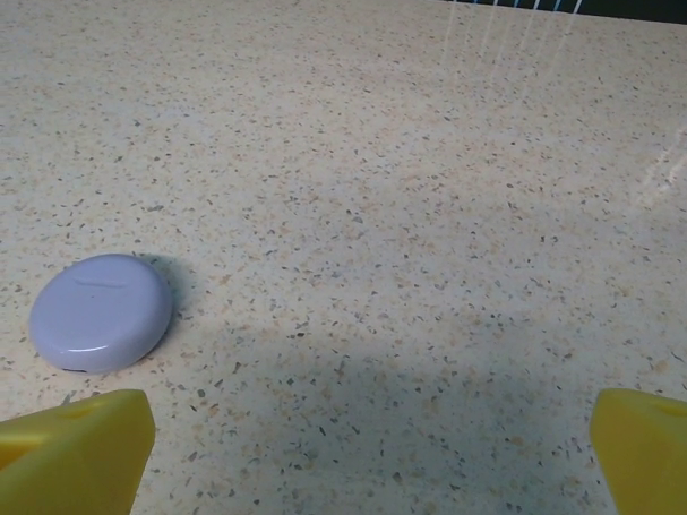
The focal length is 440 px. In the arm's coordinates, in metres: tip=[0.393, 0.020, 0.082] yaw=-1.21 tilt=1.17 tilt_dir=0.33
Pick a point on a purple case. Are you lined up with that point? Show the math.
Purple case: at (100, 311)
Where the gripper would land if it went straight down: (352, 491)
Gap right in the picture ≈ -0.095 m
Gap up in the picture ≈ 0.053 m
Picture right, in the arm's axes = (cos(yaw), sin(yaw)) = (cos(-1.21), sin(-1.21)) = (0.353, -0.936)
Picture up, in the arm's axes = (-sin(yaw), cos(yaw)) = (0.936, 0.353)
Move = gap right × picture right + gap up × picture up = -0.095 × (0.353, -0.936) + 0.053 × (0.936, 0.353) = (0.016, 0.108) m
Target = tip + move = (0.393, 0.020) + (0.016, 0.108) = (0.409, 0.128) m
Distance to move = √(0.016² + 0.108²) = 0.109 m
Lined up (within 0.02 m)? 0.109 ≥ 0.02, so no
